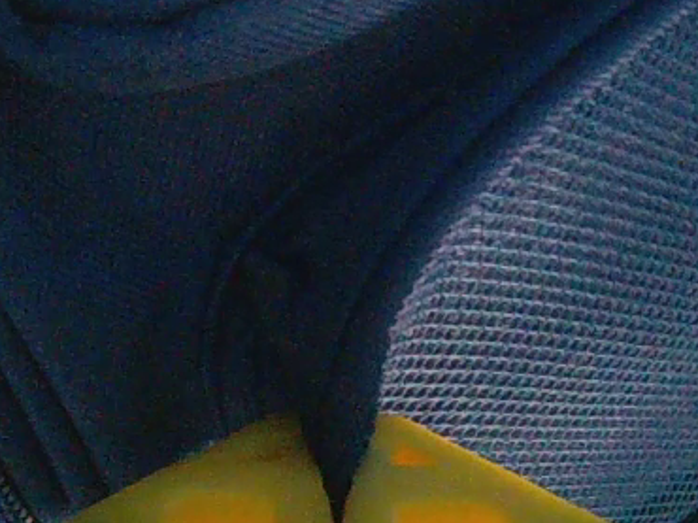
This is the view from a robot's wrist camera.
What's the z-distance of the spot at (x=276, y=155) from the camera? Somewhere near 9.6 cm.
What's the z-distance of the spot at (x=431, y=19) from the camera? Somewhere near 9.6 cm.
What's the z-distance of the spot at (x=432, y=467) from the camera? Somewhere near 7.9 cm.
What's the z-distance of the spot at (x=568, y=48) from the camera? Somewhere near 9.9 cm.
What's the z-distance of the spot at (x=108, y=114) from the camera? Somewhere near 8.2 cm.
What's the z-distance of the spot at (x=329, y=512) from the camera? Somewhere near 7.1 cm.
